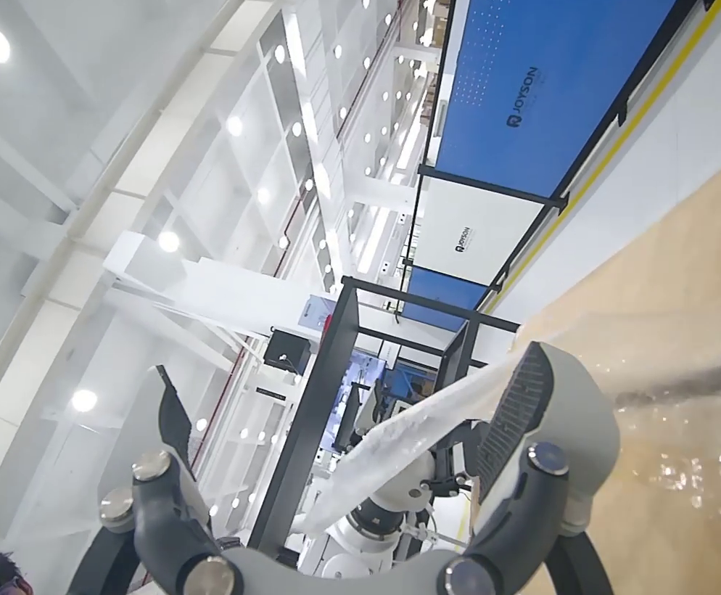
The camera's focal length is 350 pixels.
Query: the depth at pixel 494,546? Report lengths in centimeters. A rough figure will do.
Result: 6
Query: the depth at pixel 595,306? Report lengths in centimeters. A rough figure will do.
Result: 25
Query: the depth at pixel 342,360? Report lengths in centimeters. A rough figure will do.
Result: 104
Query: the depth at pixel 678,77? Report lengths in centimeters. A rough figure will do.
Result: 164
